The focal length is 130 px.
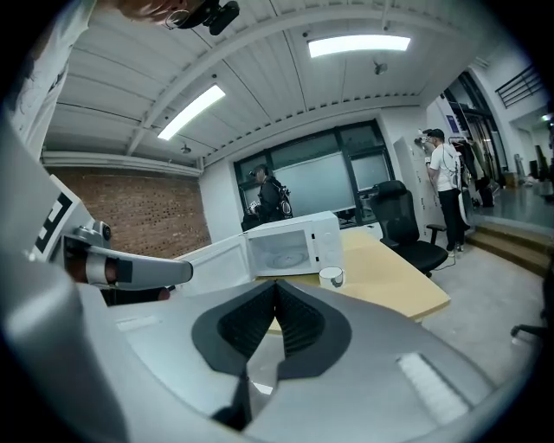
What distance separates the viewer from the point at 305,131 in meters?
2.372

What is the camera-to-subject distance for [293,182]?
280.8 centimetres

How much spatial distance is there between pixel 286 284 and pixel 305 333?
0.038 meters

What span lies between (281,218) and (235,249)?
1.097 m

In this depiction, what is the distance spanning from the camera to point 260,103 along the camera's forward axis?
1724 mm

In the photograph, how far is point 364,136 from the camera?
215.6 centimetres

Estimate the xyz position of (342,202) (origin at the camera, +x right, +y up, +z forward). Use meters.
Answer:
(1.317, 0.340, 2.502)

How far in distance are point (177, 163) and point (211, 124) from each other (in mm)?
1529

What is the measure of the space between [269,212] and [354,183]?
1.887m

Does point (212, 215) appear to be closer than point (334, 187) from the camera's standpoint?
No

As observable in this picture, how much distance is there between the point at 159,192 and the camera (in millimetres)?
2272

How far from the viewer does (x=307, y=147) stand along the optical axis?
2.628m

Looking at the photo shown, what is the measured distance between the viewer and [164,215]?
7.647 ft

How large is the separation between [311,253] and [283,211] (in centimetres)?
108.6

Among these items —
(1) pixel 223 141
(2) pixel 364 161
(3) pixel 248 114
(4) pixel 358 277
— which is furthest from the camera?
(1) pixel 223 141

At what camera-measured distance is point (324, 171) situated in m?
2.558

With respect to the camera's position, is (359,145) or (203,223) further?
(203,223)

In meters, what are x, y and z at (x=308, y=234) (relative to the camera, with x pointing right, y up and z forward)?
(0.130, -0.065, 0.541)

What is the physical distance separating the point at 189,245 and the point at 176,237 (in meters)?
0.385

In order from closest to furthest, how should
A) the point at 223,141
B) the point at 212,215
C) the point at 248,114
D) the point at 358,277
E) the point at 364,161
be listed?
the point at 358,277 → the point at 248,114 → the point at 364,161 → the point at 223,141 → the point at 212,215

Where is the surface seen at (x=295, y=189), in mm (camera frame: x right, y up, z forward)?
(390, 670, 2809)

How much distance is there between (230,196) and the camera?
3034mm

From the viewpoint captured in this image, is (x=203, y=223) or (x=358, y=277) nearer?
(x=358, y=277)
